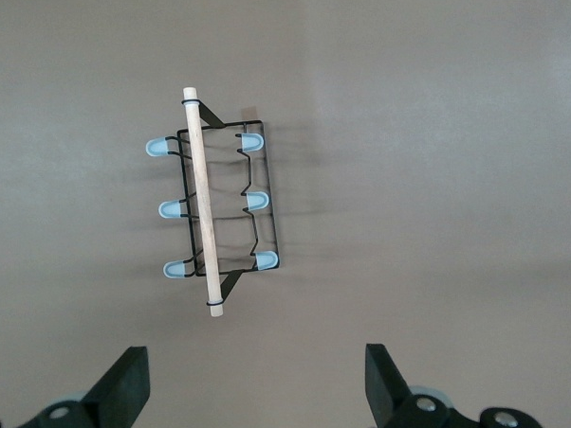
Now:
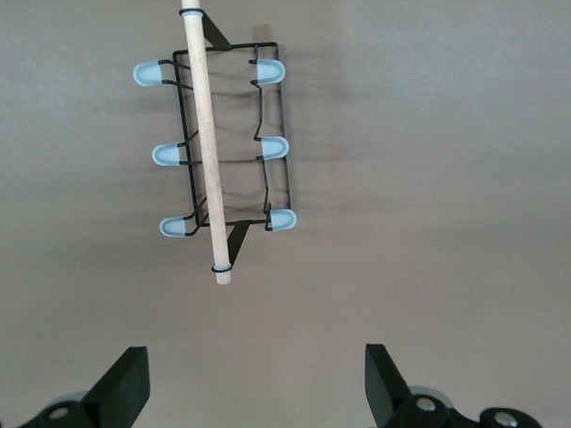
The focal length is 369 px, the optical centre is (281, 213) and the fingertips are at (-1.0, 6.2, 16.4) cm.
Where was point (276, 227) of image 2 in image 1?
[261, 267]
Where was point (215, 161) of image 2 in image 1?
[209, 212]
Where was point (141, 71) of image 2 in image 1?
[152, 145]
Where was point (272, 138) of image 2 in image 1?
[256, 193]
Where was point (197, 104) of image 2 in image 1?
[195, 168]
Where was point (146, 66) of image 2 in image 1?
[156, 142]
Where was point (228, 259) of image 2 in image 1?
[220, 295]
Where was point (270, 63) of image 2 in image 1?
[252, 136]
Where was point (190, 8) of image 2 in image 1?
[190, 99]
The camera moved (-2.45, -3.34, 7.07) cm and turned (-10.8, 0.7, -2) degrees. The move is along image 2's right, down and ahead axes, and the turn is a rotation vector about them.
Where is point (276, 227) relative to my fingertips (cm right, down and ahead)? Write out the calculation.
Match in image 1: (261, 267)
Lens distortion: small
Without the rotation = (261, 267) rotated by (10.8, -0.7, 2) degrees = (256, 196)
Disparity in y = 196 − 227 = -31 px
Pixels from centre = 196 − 213 = -17 px
Depth = (focal length × move down − pixels from centre × move ahead) / disparity = (369 × (-3.34) − (-17) × 7.07) / (-31) = (-1232.46 − (-120.19)) / (-31) = -1112.27 / (-31) = 35.9 cm
Right of the camera = (x − centre x) × depth / focal length = (276 − 281) × 35.9 / 369 = -0.5 cm
Down from the camera = (y − centre y) × depth / focal length = (227 − 213) × 35.9 / 369 = 1.4 cm
From the fingertips = (right, down, depth) − fingertips = (-0.5, 1.4, 35.9) − (-1.0, 6.2, 16.4) = (0.5, -4.8, 19.5) cm
Between the fingers? no
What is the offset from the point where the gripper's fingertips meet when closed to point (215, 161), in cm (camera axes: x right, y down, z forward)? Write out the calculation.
Match in image 1: (209, 212)
Lens distortion: small
Without the rotation = (209, 212) rotated by (10.8, -0.7, 2) degrees = (204, 139)
Disparity in y = 139 − 161 = -22 px
Pixels from centre = 139 − 213 = -74 px
Depth = (focal length × move down − pixels from centre × move ahead) / disparity = (369 × (-3.34) − (-74) × 7.07) / (-22) = (-1232.46 − (-523.18)) / (-22) = -709.28 / (-22) = 32.2 cm
Right of the camera = (x − centre x) × depth / focal length = (215 − 281) × 32.2 / 369 = -5.8 cm
Down from the camera = (y − centre y) × depth / focal length = (161 − 213) × 32.2 / 369 = -4.5 cm
From the fingertips = (right, down, depth) − fingertips = (-5.8, -4.5, 32.2) − (-1.0, 6.2, 16.4) = (-4.8, -10.7, 15.8) cm
Between the fingers? no
